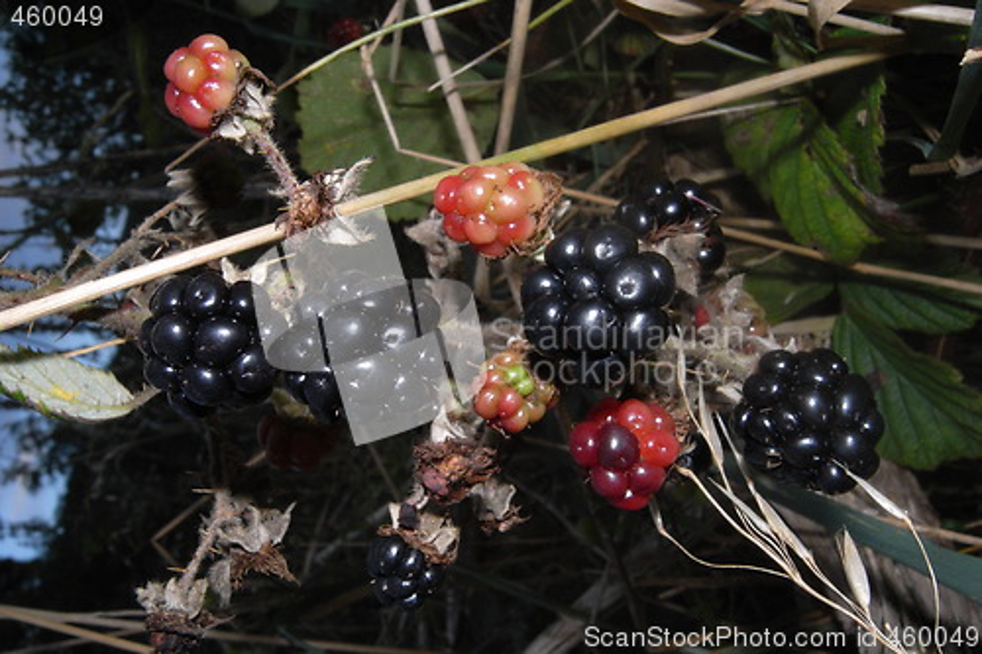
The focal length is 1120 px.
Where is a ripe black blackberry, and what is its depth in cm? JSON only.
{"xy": [598, 303], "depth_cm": 13.7}
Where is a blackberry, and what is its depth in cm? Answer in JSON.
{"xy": [360, 348], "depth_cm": 13.9}
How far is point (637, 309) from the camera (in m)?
0.14
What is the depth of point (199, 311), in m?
0.14
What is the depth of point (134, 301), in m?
0.16
